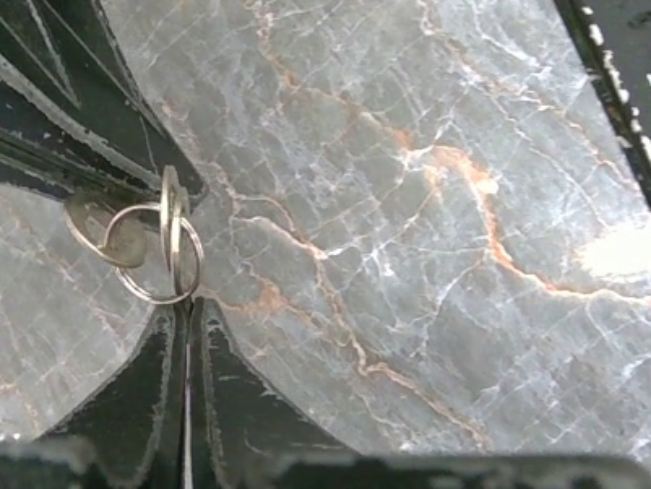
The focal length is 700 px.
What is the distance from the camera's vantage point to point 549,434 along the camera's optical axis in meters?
0.27

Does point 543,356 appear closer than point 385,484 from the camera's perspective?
No

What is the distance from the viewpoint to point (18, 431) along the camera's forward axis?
325mm

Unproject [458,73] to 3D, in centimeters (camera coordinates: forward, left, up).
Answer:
(25.6, -4.5, 6.0)

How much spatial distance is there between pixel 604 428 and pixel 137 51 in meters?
0.23

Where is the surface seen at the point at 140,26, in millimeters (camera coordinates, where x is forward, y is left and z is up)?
(275, 75, 89)

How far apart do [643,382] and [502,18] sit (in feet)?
0.44

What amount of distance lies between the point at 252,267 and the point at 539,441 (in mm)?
124

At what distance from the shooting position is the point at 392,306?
277 mm

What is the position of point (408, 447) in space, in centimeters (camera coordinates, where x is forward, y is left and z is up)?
(28.5, -3.1, -7.9)

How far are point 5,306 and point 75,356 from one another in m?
0.04

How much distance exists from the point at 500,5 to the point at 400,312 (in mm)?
115

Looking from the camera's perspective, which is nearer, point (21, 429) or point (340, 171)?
point (340, 171)

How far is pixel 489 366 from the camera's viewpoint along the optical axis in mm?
274

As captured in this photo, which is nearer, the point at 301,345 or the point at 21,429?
the point at 301,345

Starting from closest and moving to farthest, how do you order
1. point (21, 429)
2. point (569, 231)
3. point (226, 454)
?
point (226, 454) → point (569, 231) → point (21, 429)

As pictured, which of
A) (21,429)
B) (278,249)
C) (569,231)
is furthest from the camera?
(21,429)

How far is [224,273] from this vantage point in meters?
0.29

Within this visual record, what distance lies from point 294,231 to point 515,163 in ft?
0.27

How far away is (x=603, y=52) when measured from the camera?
247 millimetres

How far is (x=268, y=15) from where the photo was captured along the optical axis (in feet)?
0.87

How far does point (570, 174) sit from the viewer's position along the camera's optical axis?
256 mm

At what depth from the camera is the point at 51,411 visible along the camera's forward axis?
1.044 feet
